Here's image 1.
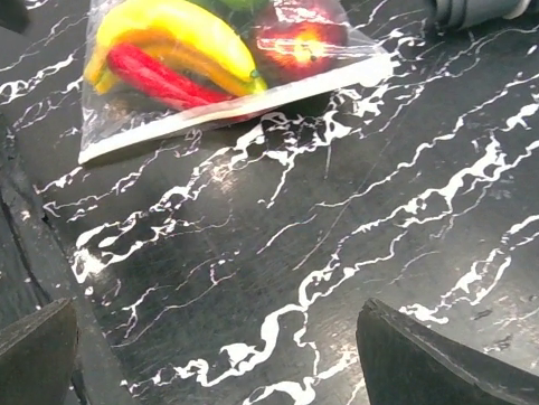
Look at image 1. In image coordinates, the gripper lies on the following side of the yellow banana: right.
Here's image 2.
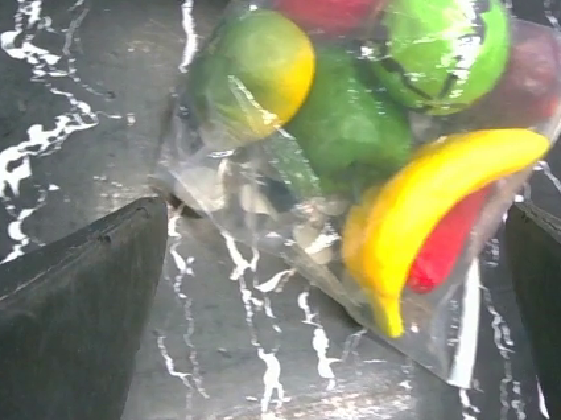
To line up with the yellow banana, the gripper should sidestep right.
